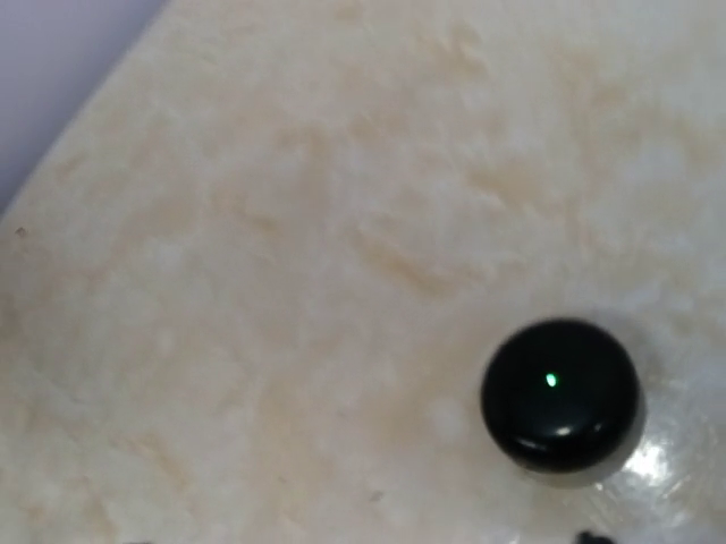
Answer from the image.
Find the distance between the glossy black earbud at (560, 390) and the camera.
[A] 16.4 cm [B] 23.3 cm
[A] 16.4 cm
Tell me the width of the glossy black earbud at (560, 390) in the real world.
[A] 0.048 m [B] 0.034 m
[A] 0.048 m
